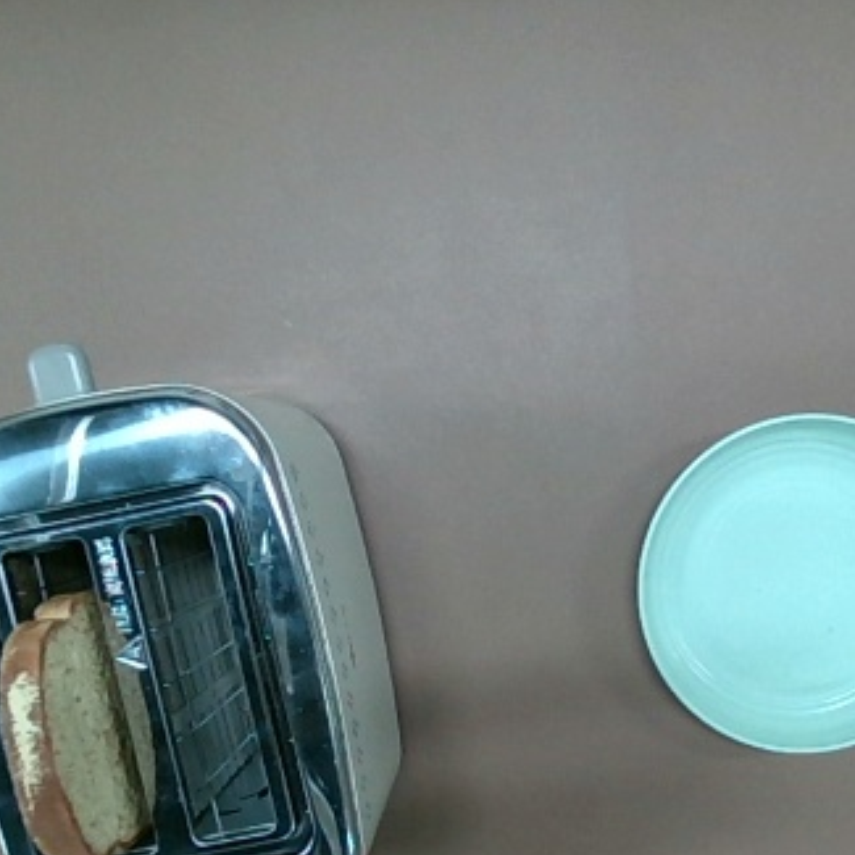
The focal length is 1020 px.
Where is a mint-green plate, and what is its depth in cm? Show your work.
Location: (806, 559)
Opposite edges: (808, 416), (808, 751)
Apparent span = 751 - 416 = 335 px
Physical span ≈ 19.8 cm
Depth = focal length * physical span / apparent span = 1020 * 19.8 / 335 = 60.3 cm
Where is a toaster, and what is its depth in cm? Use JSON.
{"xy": [193, 506], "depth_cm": 41.8}
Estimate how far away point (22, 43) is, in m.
0.572
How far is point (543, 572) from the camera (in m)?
0.609
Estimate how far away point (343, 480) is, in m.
0.577
